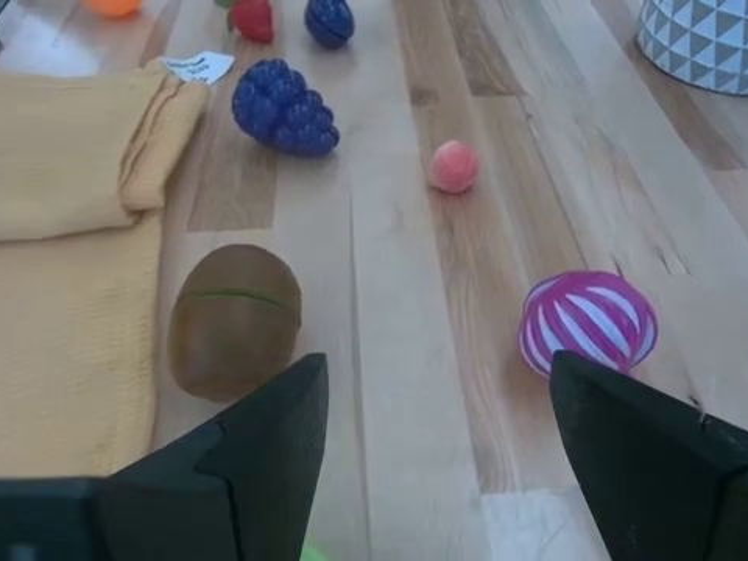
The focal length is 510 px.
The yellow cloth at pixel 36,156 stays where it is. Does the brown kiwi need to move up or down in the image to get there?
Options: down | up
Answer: up
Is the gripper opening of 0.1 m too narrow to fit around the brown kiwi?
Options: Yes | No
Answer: No
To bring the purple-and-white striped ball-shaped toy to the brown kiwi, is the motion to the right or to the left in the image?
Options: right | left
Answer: left
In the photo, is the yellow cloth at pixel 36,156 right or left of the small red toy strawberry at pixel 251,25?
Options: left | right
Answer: left
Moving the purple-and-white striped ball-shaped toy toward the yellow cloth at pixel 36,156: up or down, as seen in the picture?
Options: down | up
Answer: up
